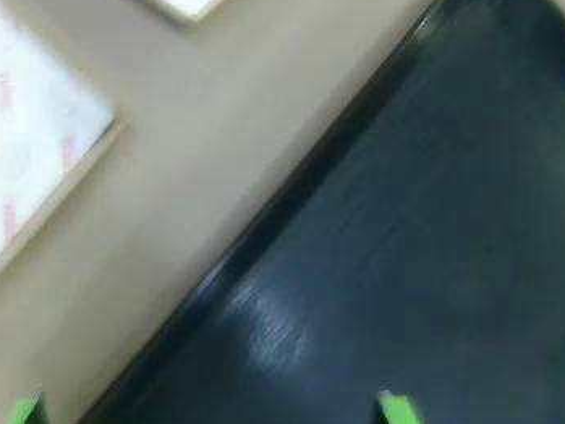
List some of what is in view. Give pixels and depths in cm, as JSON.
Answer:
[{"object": "tray", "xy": [455, 251], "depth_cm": 31.5}]

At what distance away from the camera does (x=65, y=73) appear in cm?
25.9

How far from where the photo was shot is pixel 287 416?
292 millimetres

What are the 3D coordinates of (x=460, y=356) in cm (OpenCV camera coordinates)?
(10.2, 8.0, 31.6)

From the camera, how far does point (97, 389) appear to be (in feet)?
0.891

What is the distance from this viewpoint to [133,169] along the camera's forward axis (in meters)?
0.278

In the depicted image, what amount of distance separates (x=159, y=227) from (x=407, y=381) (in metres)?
0.156

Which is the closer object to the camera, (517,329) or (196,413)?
(196,413)

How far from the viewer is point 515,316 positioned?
32.5 cm

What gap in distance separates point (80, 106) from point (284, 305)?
0.139 m

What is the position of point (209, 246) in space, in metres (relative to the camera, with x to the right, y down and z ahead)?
(-0.035, 0.017, 0.286)

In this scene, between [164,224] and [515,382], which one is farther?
[515,382]

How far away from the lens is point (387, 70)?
294mm

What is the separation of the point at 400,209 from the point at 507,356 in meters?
0.112

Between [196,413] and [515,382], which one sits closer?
[196,413]

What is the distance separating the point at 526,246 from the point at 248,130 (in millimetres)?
175

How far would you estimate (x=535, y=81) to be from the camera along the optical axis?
33.3 cm

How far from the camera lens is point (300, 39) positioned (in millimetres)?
299
